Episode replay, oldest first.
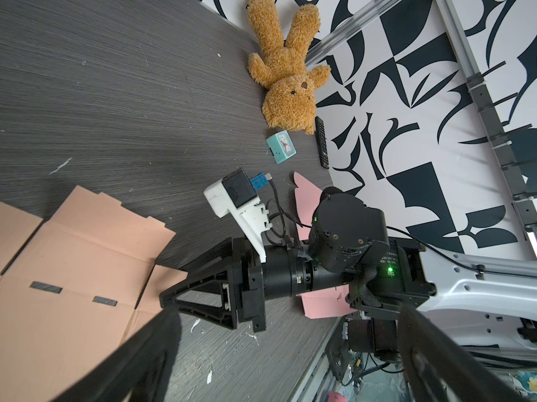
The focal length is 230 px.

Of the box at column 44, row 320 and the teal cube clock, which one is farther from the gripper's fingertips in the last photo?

The teal cube clock

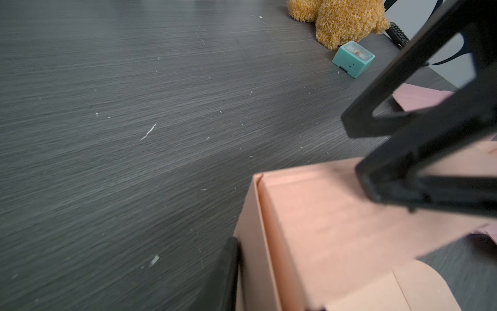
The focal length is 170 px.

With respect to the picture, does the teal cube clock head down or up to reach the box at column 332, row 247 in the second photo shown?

Down

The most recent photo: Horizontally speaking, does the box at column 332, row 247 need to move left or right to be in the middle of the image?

Left

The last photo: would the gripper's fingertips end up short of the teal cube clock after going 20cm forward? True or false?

True

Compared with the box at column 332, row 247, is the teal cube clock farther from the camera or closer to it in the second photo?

Farther

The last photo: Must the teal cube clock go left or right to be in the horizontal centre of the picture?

Left

